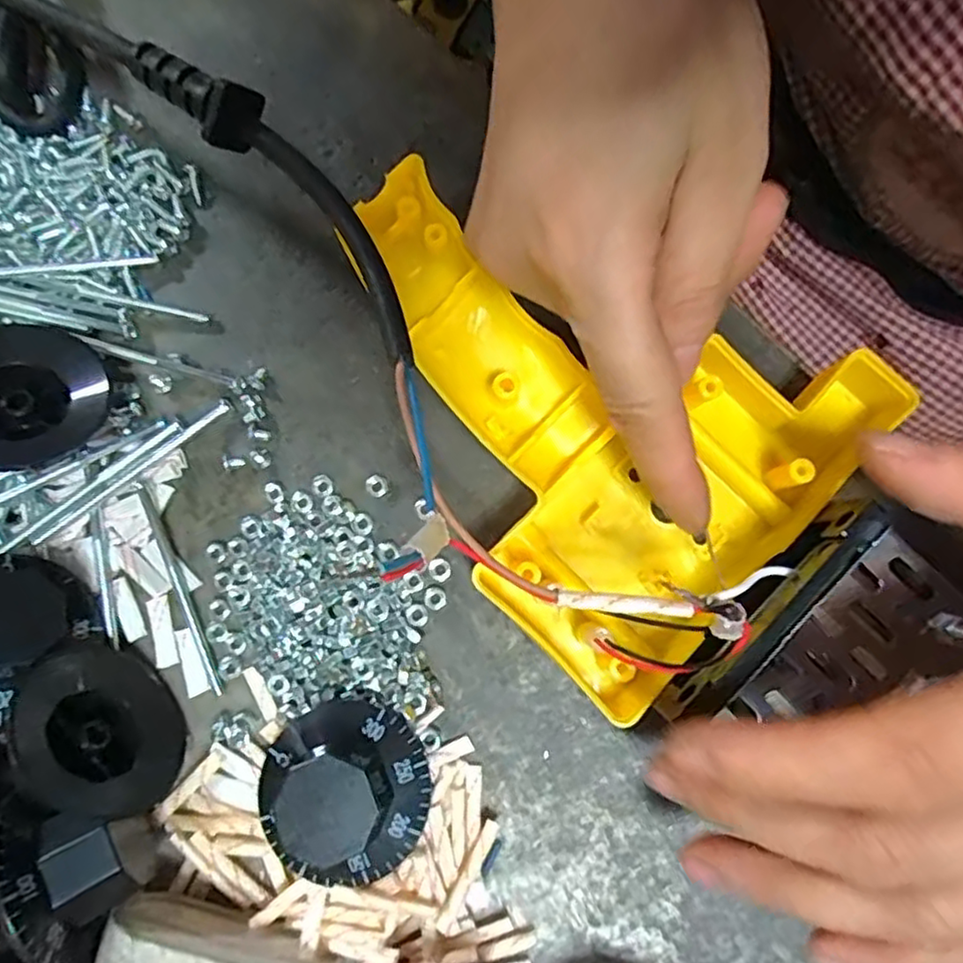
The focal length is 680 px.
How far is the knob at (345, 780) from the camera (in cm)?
18.5
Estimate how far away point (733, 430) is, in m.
0.182
